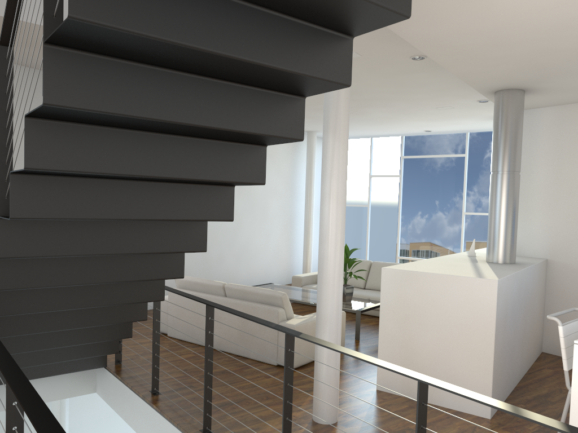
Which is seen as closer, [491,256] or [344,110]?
[344,110]

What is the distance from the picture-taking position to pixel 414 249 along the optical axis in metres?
7.91

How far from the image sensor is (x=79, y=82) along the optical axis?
1408mm

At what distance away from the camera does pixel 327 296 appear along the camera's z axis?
283 cm

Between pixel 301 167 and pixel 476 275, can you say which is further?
pixel 301 167

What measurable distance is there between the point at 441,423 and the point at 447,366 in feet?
1.19

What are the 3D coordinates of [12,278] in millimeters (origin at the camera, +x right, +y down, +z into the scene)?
(-1220, 215, 2209)

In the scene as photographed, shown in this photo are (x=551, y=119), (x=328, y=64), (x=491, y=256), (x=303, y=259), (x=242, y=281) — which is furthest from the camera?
(x=303, y=259)

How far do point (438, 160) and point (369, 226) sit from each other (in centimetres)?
155

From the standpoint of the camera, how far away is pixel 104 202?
1.95 metres

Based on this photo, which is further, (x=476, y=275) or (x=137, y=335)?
(x=137, y=335)

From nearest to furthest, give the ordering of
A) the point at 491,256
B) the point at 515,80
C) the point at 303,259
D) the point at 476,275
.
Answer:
the point at 476,275 < the point at 515,80 < the point at 491,256 < the point at 303,259

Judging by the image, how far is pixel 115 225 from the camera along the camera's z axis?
2232mm

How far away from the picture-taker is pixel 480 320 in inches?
119

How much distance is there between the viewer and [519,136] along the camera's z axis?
153 inches

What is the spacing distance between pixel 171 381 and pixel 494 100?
3.26 metres

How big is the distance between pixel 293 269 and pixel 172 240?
224 inches

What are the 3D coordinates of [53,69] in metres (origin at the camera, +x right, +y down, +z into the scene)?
(-0.64, -0.44, 1.37)

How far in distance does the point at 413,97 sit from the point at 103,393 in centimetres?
400

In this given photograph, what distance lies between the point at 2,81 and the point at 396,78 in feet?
11.0

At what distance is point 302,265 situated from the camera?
7.89 metres

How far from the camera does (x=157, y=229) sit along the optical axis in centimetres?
236

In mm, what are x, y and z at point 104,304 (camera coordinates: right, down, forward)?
(-998, 407, 2709)
